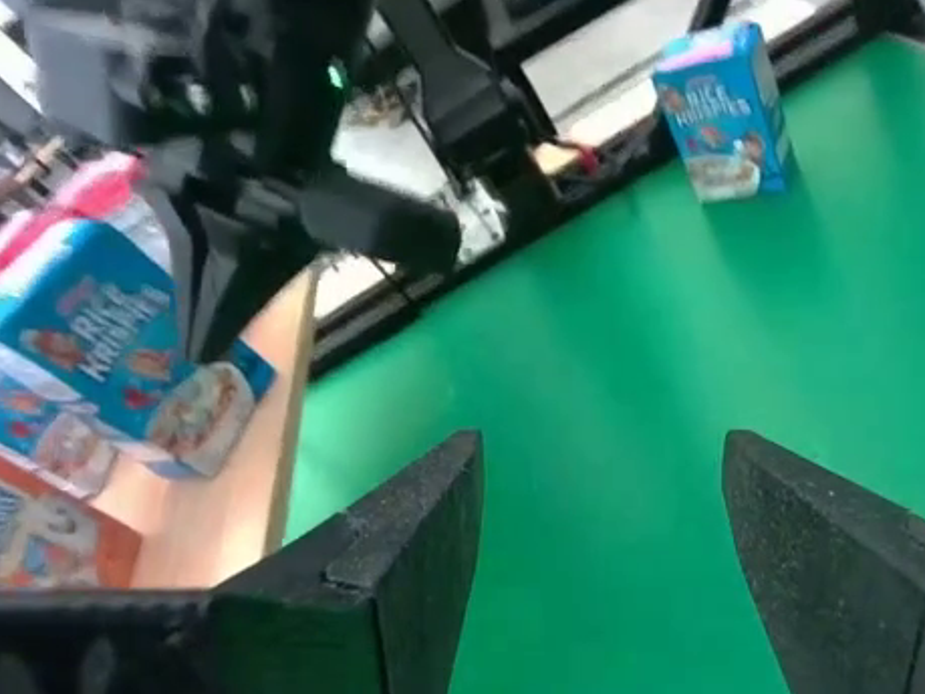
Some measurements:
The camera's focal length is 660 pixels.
**Question:** What's the camera's distance to the blue box near [71, 323] in centimetres? No need to be exact. Reply in plain English.
**Answer:** Maybe 29 cm.

**Question:** Compute the lateral displacement of the blue box near [71, 323] from the center of the fingertips. Answer in centimetres. No need to be exact. Reply in plain English.
**Answer:** I'd say 23 cm left.

